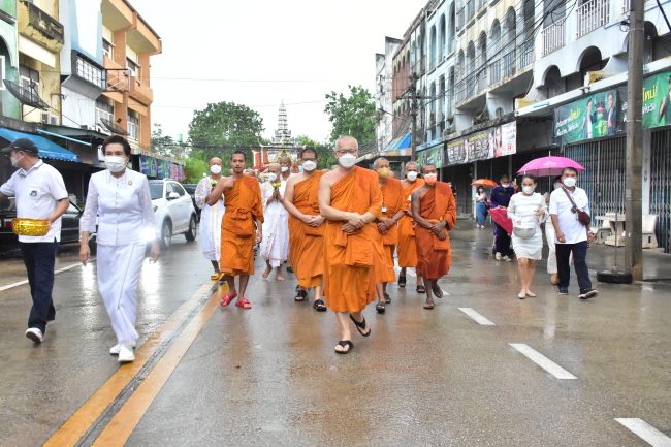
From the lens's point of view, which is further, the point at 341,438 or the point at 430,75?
the point at 430,75

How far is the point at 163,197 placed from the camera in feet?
51.1

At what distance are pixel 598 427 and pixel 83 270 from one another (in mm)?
9538

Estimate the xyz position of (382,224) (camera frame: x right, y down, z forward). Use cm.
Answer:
(53, 1, 726)

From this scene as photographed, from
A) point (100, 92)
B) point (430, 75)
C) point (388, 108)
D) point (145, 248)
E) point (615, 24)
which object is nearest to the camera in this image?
point (145, 248)

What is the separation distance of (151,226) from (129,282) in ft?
1.71

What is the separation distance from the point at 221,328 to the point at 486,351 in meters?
2.48

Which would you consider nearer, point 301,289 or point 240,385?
point 240,385

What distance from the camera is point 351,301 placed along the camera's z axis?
535cm

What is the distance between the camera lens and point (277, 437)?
11.3 ft

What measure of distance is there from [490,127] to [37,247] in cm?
1810

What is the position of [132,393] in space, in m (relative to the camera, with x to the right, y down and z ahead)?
(-1.30, 1.10, 4.16)

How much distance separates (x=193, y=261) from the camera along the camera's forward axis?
12.8 m

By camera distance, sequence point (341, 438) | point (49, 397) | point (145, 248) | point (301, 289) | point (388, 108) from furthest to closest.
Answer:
point (388, 108)
point (301, 289)
point (145, 248)
point (49, 397)
point (341, 438)

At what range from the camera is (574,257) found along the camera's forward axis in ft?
27.5

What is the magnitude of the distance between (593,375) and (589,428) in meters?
1.17

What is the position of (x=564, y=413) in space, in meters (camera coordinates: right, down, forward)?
(1.35, 1.12, 3.82)

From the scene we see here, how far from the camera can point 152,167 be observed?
3706 cm

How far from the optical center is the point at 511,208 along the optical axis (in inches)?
341

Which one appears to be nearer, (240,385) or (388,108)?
(240,385)

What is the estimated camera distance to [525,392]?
4.21 metres

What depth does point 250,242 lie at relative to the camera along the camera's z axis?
24.7 ft

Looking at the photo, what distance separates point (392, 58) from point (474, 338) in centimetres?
4523
